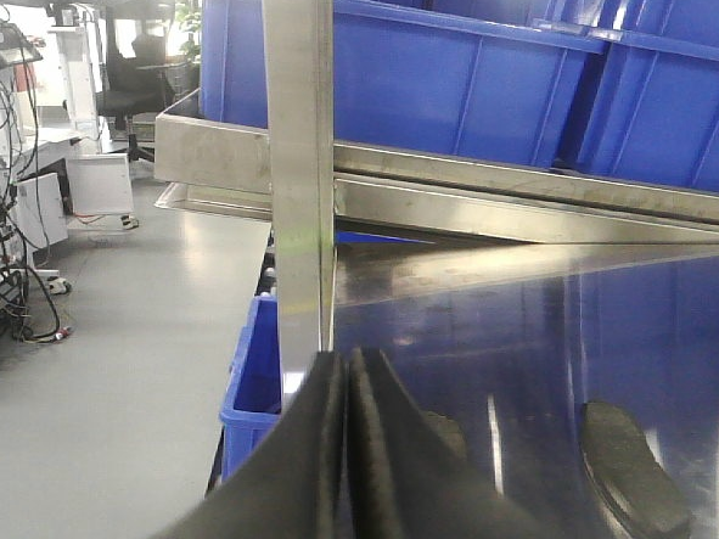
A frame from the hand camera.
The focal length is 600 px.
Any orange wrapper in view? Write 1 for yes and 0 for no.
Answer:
0
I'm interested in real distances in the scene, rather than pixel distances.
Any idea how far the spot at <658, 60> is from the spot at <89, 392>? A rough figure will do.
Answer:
Approx. 63 in.
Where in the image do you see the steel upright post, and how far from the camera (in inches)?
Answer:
<299, 157>, 23 in
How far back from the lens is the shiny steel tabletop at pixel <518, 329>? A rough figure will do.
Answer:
Approx. 19 in.
